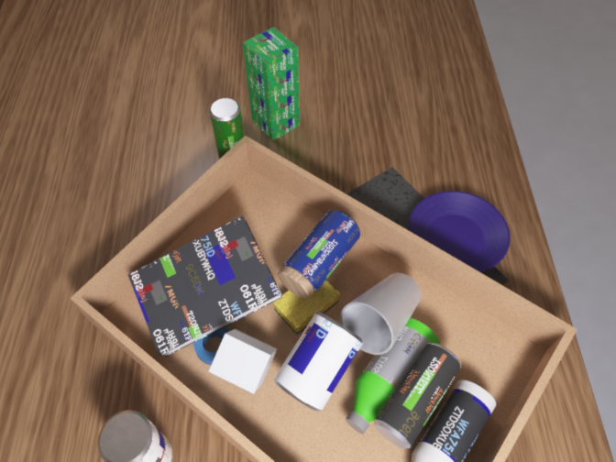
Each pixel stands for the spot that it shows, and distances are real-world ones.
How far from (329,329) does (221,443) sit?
0.23 metres

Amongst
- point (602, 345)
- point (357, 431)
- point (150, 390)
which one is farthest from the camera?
point (602, 345)

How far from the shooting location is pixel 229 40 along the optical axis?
1.23 m

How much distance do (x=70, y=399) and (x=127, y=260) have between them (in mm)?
219

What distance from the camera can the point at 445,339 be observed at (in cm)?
84.4

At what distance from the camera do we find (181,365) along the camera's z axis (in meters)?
0.82

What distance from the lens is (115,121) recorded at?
1.09 metres

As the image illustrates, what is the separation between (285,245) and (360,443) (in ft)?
1.10

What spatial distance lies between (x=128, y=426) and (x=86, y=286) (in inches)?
9.69

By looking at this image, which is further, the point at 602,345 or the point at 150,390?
the point at 602,345

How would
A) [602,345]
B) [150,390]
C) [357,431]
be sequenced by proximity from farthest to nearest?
[602,345]
[150,390]
[357,431]

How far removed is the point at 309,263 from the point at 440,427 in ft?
0.92

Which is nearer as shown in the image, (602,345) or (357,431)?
(357,431)

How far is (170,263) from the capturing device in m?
0.83

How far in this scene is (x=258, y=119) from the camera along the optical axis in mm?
1061

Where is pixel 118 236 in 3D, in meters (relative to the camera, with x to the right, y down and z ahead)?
(-0.330, 0.009, 0.947)

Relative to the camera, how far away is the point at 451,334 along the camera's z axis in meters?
0.85

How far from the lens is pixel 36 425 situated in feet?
2.54

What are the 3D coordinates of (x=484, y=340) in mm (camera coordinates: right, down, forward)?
(264, 164, 843)

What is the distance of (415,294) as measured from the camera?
0.79 meters

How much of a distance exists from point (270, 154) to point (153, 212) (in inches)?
9.26

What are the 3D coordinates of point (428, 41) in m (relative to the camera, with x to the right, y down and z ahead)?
(0.261, -0.412, 1.217)
